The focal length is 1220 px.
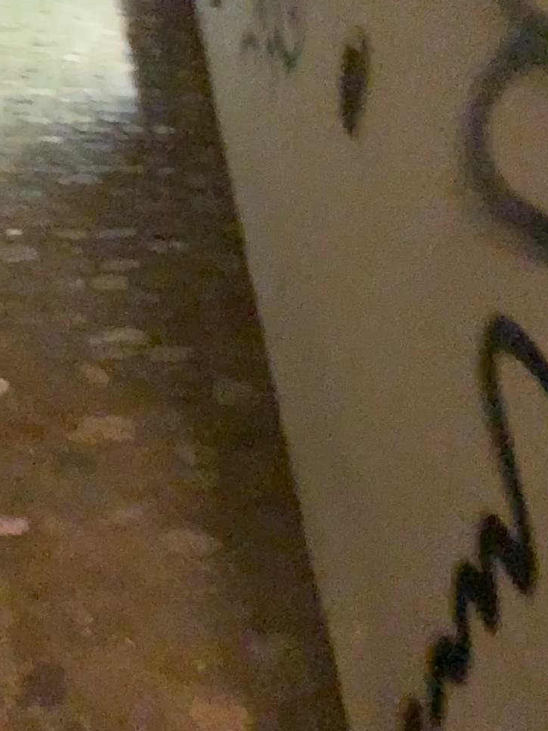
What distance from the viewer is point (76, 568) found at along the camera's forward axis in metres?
1.77

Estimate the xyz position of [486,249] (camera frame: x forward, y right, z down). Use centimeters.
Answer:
(107, 19, -10)

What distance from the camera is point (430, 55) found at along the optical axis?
1.31m

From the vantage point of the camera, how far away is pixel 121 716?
1.53 m

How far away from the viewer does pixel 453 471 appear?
3.83ft

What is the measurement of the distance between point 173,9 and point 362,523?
313cm

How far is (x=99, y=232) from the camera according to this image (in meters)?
2.75

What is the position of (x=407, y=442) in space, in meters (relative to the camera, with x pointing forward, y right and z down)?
(1.39, 0.15, 0.09)

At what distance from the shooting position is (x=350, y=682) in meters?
1.60

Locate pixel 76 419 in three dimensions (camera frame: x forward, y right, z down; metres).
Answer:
(2.10, -0.34, 0.09)

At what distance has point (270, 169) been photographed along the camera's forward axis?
2587 millimetres

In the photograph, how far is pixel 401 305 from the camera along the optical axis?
144 cm

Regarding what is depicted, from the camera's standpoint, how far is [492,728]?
3.33 ft
